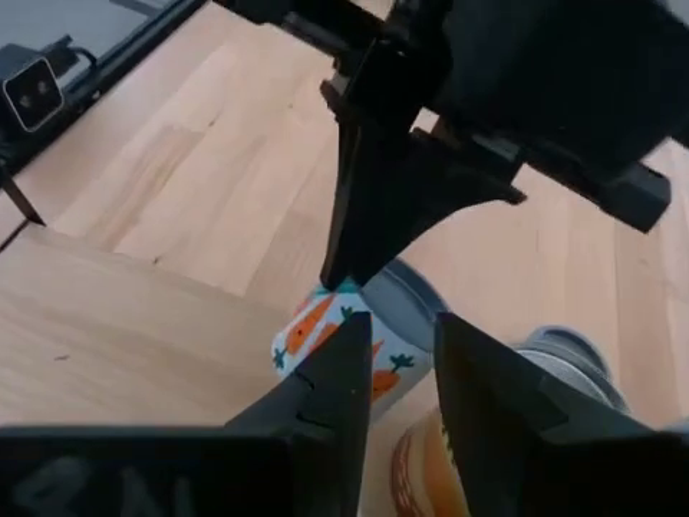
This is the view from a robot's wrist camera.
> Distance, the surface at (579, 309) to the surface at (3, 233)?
around 0.425 metres
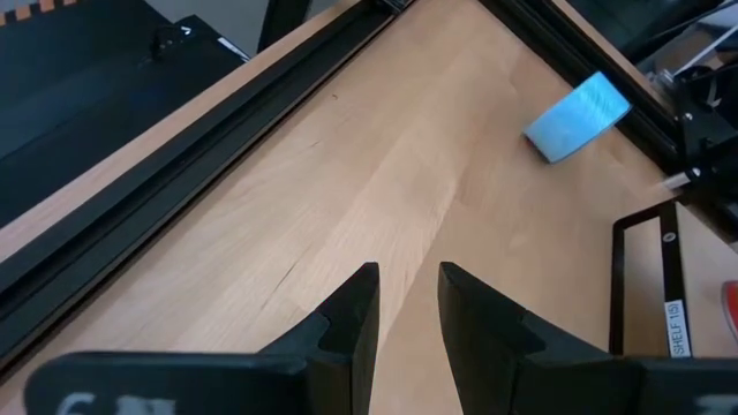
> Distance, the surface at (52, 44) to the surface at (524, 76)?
around 0.629 metres
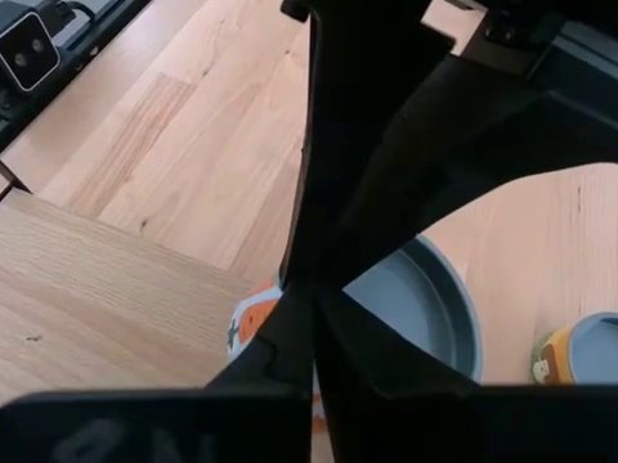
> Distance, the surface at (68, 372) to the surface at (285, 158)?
around 0.195 metres
